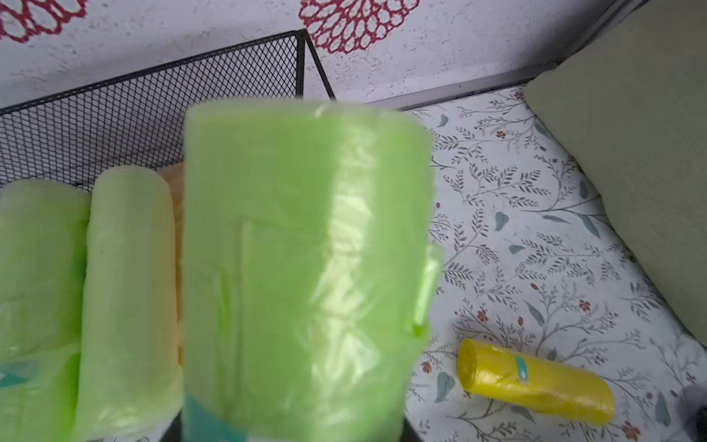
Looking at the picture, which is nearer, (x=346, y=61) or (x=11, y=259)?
(x=11, y=259)

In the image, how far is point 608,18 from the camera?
0.57 meters

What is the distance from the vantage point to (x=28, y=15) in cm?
21.9

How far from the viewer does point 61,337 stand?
0.477 ft

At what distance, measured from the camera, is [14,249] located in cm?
14.4

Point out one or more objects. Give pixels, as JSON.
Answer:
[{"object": "light green roll", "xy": [307, 245]}]

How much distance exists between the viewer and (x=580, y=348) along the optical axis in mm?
439

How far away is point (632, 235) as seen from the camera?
1.558ft

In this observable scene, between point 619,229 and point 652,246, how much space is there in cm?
3.9

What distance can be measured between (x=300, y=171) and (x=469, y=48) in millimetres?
553

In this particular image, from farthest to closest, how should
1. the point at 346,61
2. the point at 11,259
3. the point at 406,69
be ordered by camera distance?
the point at 406,69 > the point at 346,61 > the point at 11,259

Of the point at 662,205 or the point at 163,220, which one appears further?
the point at 662,205

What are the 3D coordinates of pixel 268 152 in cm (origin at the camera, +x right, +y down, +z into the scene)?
(-1.4, -1.1, 5.0)

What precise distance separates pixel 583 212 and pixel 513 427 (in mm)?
293

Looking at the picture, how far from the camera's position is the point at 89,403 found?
13.2 cm

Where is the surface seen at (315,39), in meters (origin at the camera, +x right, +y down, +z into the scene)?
(-0.047, -0.208, 0.373)

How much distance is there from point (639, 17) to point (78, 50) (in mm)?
654

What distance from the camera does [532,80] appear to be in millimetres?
574
